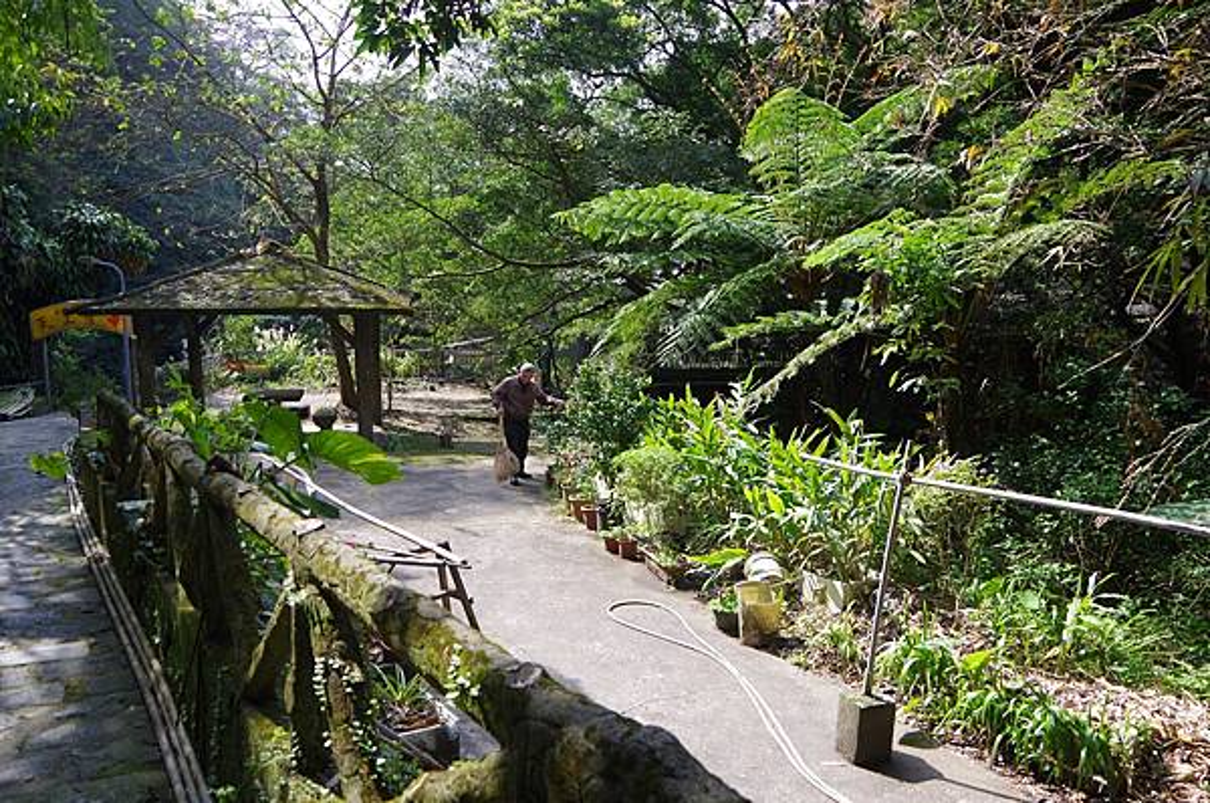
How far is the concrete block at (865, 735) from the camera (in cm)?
384.0
